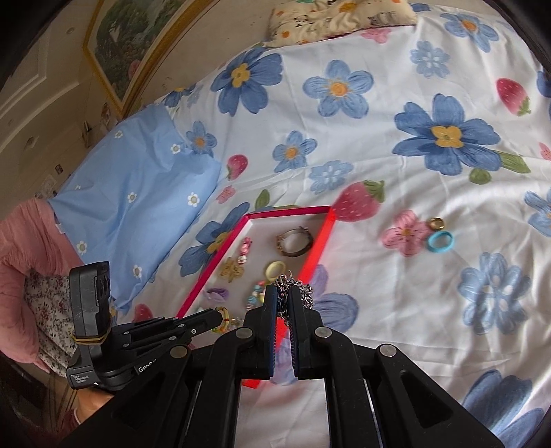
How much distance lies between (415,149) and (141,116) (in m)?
1.095

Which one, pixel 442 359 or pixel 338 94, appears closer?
pixel 442 359

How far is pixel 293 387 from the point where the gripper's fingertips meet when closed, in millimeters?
144

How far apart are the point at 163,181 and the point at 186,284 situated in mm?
486

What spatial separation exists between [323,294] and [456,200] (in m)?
0.256

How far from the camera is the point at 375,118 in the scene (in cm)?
43.3

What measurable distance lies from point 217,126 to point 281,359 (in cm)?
73.5

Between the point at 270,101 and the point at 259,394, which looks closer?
the point at 259,394

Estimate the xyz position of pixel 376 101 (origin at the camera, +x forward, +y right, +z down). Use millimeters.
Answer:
(410, 241, -335)

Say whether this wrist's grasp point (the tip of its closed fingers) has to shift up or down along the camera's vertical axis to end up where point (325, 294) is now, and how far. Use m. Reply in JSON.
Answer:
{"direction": "down", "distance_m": 0.038}

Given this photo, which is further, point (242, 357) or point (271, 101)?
point (271, 101)

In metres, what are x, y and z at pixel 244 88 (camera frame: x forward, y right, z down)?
(0.523, -0.106, -0.449)

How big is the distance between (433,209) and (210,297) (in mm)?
400

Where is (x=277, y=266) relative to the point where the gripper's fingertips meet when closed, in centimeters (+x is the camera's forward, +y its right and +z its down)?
(20.9, -0.4, 1.2)

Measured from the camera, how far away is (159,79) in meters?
0.849

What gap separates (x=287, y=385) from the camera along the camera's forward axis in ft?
0.641

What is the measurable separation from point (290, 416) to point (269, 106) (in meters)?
0.679

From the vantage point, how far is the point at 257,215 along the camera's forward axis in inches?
17.67

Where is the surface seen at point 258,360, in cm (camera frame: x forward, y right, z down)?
(6.9, -0.8, 4.6)

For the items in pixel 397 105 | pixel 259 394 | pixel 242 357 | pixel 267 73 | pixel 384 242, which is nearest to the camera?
pixel 242 357

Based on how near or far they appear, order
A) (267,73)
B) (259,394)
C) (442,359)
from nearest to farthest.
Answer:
(442,359), (259,394), (267,73)

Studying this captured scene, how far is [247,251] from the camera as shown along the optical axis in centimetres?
40.7

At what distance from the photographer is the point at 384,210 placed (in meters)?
0.326

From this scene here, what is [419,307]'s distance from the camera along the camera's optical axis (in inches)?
7.52

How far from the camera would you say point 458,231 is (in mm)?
216

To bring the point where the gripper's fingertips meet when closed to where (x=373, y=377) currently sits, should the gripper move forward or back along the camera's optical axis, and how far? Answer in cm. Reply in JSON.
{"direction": "back", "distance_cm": 6.9}

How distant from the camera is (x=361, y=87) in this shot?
1.341 feet
